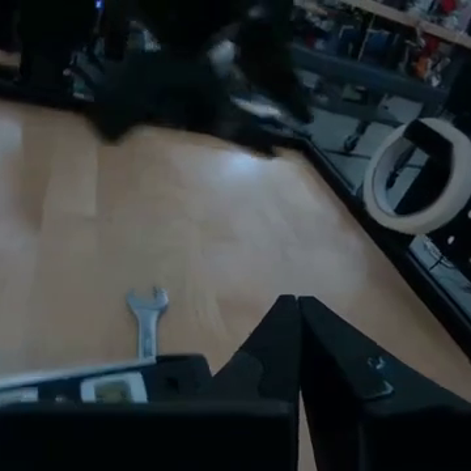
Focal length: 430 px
1. Distance from the end of the fingers to the small silver wrench @ (147, 321), please. Tell me briefly.
0.203 m.
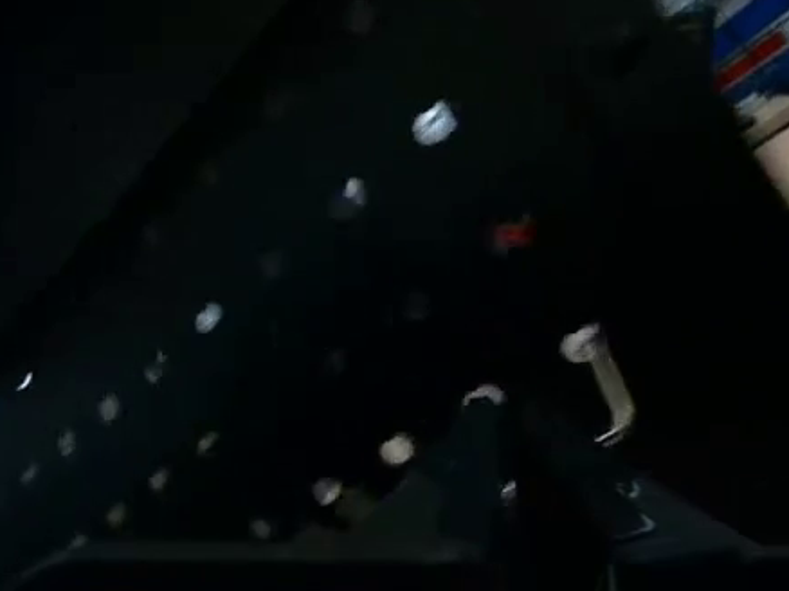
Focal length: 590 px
2. Distance from the end of the fingers to the white peg @ (613, 388), please. Tell me briefly.
0.036 m.
